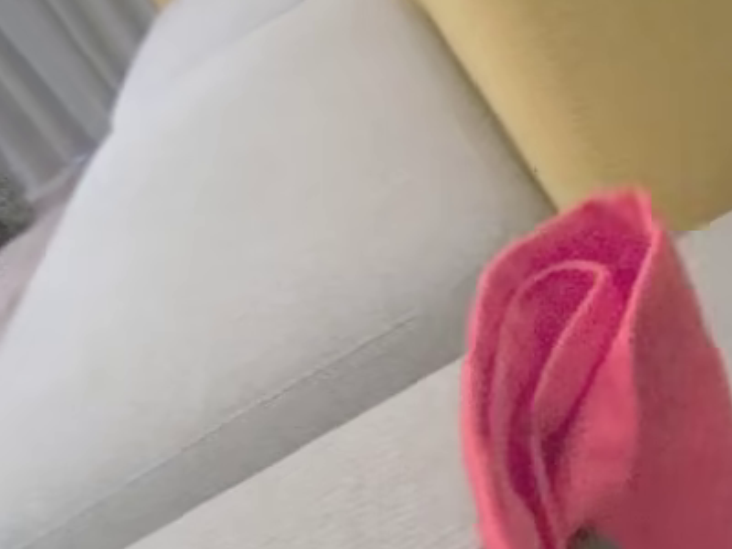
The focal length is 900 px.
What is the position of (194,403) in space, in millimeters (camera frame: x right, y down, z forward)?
(-115, 89, 643)

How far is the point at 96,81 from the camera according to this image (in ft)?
12.463

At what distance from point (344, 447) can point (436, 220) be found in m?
0.260

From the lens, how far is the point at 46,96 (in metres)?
3.798

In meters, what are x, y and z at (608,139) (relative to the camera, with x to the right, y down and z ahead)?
(0.135, -0.075, 0.517)

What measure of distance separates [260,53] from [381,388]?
2.929 feet

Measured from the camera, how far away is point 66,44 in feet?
12.294

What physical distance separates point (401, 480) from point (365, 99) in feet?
2.028

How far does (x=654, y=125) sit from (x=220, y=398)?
0.331 meters

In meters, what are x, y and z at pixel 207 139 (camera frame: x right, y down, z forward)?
(-0.170, -0.142, 1.123)

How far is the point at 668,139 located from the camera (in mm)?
510

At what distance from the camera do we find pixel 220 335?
0.678 metres

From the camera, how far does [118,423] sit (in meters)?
0.671

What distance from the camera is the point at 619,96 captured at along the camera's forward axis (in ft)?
1.650

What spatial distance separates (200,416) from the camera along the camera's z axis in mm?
636

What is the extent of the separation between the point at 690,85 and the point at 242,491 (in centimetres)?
32.0

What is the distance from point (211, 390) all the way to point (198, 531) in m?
0.199

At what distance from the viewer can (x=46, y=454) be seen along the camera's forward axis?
2.278 ft
